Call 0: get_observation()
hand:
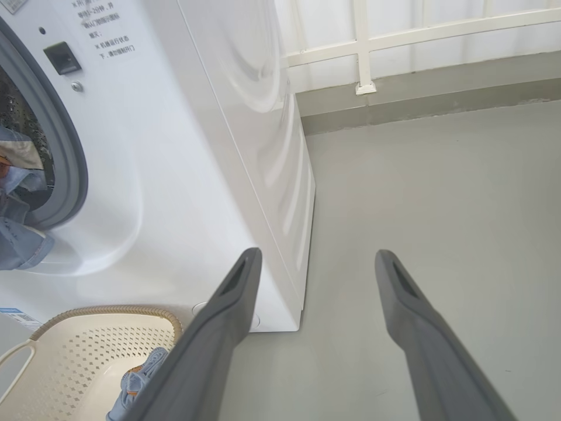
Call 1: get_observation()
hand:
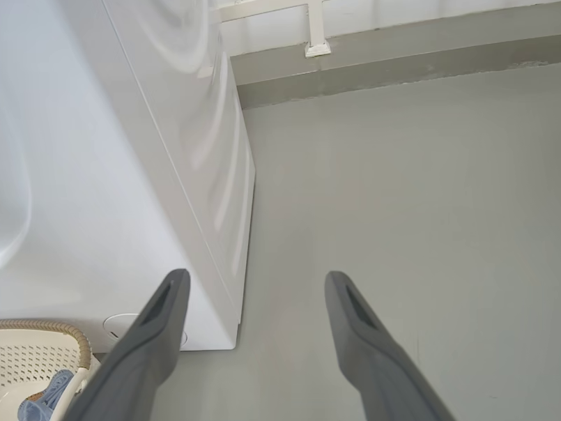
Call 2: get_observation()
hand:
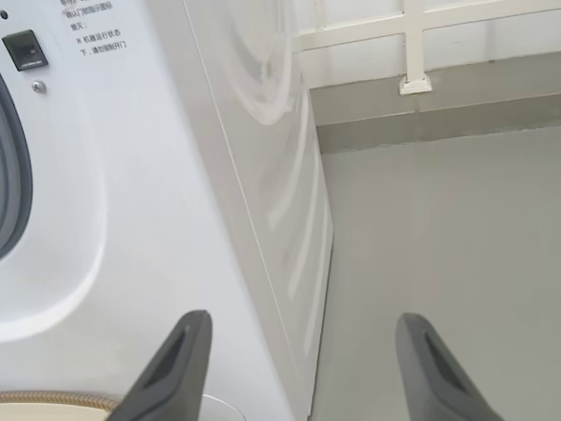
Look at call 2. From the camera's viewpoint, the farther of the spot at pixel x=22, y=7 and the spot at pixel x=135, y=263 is the spot at pixel x=135, y=263.
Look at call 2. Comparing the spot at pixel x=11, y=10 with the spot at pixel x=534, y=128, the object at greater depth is the spot at pixel x=534, y=128.
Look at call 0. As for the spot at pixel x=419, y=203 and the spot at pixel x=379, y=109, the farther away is the spot at pixel x=379, y=109.
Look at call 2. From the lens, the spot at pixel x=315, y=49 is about 45.7in away.
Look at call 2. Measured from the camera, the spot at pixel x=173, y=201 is 12.8in away.
